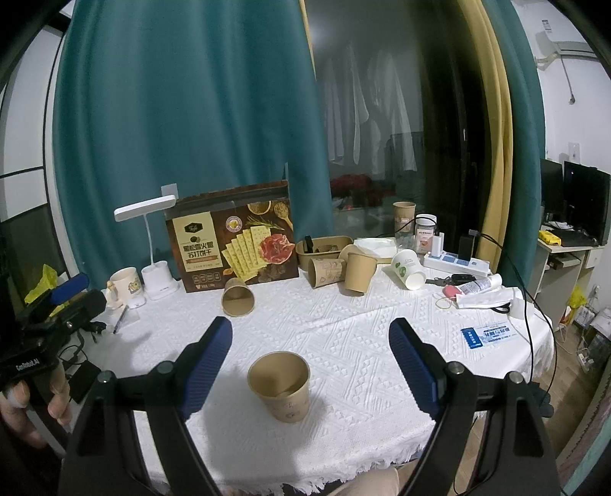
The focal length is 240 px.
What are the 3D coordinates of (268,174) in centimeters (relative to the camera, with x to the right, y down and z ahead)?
(-11.8, -23.9, 65.8)

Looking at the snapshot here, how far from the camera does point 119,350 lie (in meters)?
0.36

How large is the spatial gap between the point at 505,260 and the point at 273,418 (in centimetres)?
112.4

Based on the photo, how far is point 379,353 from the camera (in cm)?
35.6

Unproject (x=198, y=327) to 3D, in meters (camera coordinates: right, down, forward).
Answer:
(-0.242, 0.159, 0.461)

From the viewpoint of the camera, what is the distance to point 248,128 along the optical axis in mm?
590

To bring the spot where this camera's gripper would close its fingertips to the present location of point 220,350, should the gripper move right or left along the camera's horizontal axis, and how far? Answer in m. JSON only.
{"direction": "left", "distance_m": 0.041}

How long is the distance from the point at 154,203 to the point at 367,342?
1.729 feet

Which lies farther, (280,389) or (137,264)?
(137,264)

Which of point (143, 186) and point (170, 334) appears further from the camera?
point (143, 186)

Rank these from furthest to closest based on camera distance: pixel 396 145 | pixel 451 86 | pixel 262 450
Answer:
1. pixel 396 145
2. pixel 451 86
3. pixel 262 450

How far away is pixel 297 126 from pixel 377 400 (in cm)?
63.1

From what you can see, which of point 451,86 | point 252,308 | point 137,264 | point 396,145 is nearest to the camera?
point 252,308

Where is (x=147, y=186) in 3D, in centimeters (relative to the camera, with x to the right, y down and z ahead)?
(-48.6, -21.0, 56.3)

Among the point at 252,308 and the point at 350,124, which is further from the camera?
the point at 350,124

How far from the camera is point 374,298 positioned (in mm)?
503

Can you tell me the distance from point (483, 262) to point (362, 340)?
16.49 inches

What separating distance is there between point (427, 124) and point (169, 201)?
1285mm

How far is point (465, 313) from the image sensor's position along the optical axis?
0.40 metres

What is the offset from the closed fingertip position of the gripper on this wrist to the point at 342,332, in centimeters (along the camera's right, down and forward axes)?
(6.2, 10.7, 29.1)

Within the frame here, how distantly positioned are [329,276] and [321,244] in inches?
6.94

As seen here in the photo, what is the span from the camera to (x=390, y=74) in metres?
1.06

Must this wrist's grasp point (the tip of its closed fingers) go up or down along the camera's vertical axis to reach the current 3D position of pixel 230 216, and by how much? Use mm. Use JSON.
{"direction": "up", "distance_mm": 131}

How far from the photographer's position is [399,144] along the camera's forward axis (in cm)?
125.7

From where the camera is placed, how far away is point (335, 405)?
27.7 centimetres

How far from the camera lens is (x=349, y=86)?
0.94 meters

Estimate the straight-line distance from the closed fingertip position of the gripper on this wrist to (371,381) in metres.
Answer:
0.25
